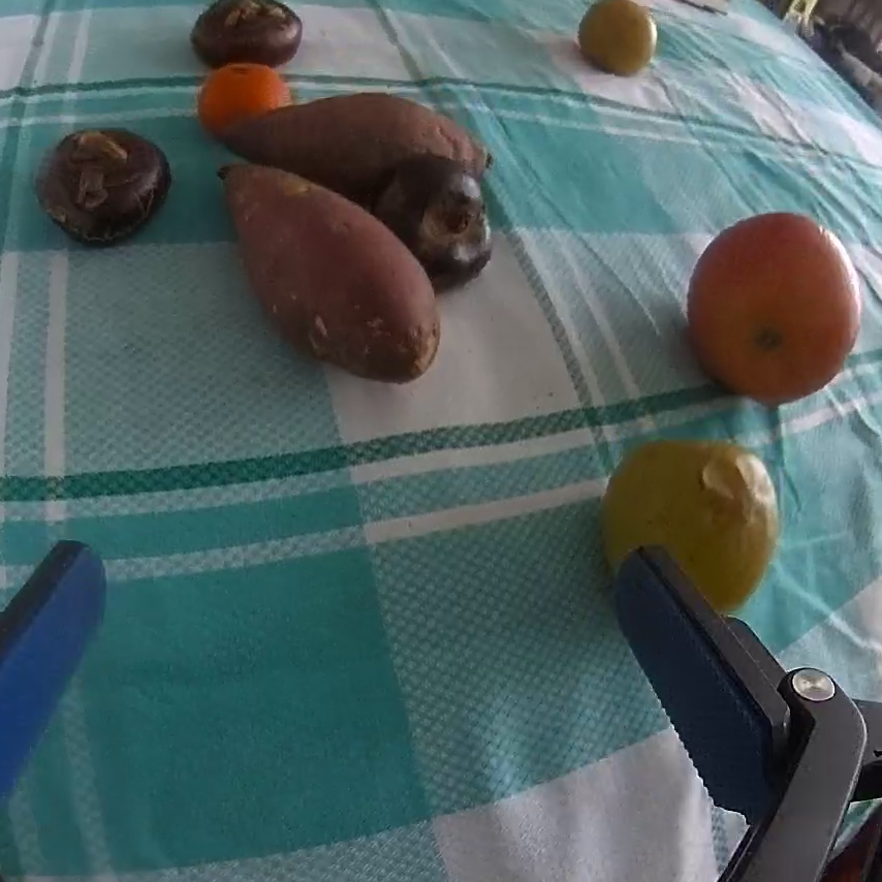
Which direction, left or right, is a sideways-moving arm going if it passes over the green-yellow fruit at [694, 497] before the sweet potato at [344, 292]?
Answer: left
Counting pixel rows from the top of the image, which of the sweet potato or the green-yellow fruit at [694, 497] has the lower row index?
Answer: the sweet potato
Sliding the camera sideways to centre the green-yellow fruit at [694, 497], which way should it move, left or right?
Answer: right
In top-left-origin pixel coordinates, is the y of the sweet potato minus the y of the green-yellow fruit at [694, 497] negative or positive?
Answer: negative
